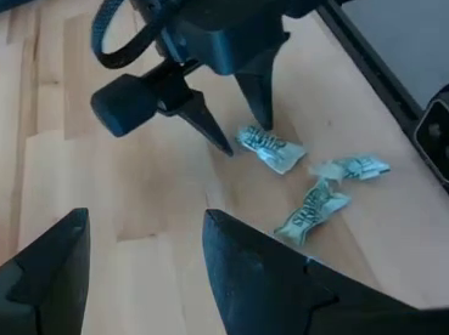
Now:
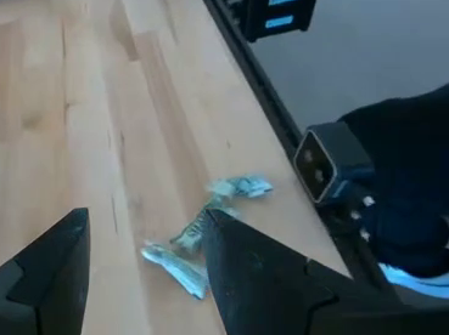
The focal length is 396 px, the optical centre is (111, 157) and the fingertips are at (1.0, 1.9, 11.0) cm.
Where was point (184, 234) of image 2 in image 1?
[289, 223]
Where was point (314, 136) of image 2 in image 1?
[444, 107]
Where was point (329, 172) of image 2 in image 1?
out of view
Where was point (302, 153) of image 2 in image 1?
[425, 127]
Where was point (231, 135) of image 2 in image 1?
[333, 112]
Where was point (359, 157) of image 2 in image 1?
out of view
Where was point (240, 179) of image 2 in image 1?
[349, 160]
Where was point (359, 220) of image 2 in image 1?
out of view
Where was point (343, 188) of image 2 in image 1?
out of view
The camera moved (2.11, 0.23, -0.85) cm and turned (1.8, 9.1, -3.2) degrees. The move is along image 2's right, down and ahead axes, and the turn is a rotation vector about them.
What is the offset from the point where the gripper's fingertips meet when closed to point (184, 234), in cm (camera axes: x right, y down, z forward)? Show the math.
Same point in image 1: (289, 223)
Lens distortion: small
Without the rotation = (289, 223) rotated by (-1.8, -9.1, 3.2) degrees = (215, 240)
Parallax in x = 215 - 184 = 31 px
Pixels from centre = 215 - 111 = 104 px
Depth = (focal length × move right - pixels from centre × move ahead) / parallax = (396 × 2.11 - 104 × (-0.85)) / 31 = (835.56 - (-88.4)) / 31 = 923.96 / 31 = 29.8 cm
Right of the camera = (x - centre x) × depth / focal length = (184 - 111) × 29.8 / 396 = 5.5 cm
Down from the camera = (y - centre y) × depth / focal length = (234 - 157) × 29.8 / 396 = 5.8 cm
Offset = (right, down, depth) - fingertips = (5.5, 5.8, 29.8) - (1.0, 1.9, 11.0) = (4.5, 3.9, 18.8) cm
Between the fingers? no
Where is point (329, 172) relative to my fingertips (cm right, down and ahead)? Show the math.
Same point in image 1: out of view, so can't triangulate
Depth ≈ 26.4 cm
Right of the camera ≈ 14.7 cm
Down from the camera ≈ 1.0 cm
Offset = (right, down, depth) - fingertips = (14.7, 1.0, 26.4) - (1.0, 1.9, 11.0) = (13.7, -0.9, 15.4) cm
Between the fingers? no
